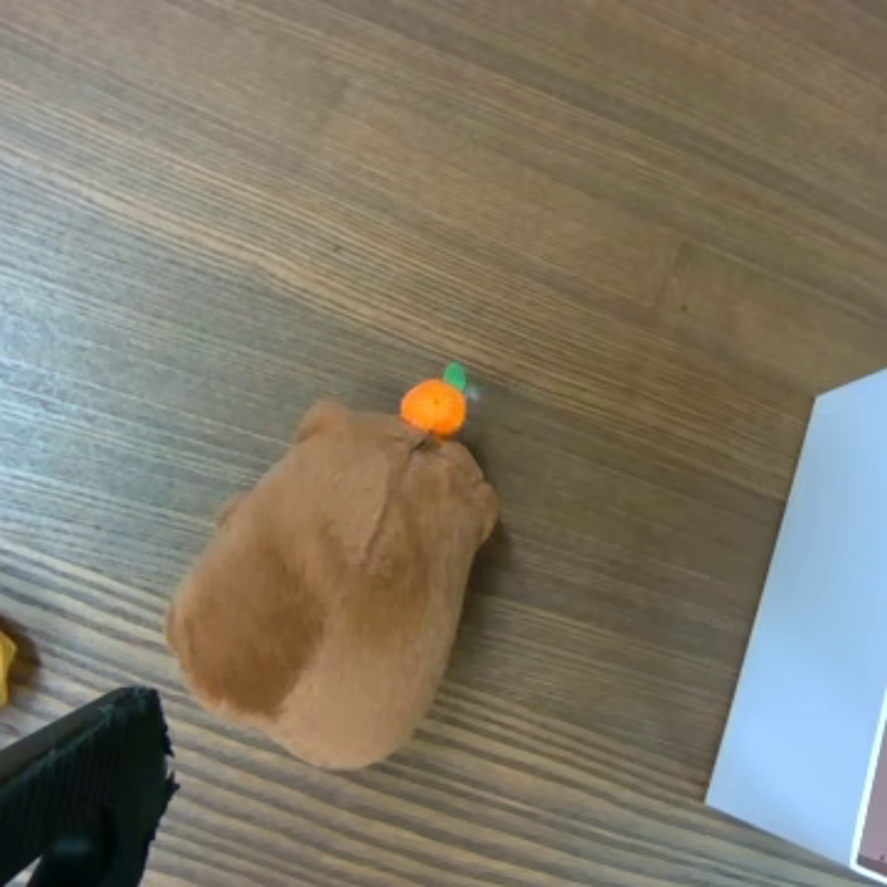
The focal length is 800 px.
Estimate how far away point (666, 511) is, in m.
0.345
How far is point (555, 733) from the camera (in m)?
0.312
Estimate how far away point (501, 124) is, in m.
0.358
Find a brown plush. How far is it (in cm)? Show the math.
Pixel: (314, 614)
Edges: (261, 728), (418, 432)
Span in pixels = √((418 - 261)² + (728 - 432)²) = 335 px
Real span ≈ 10.0 cm
Distance = focal length · real span / span in pixels = 800 · 10.0 / 335 = 23.9 cm
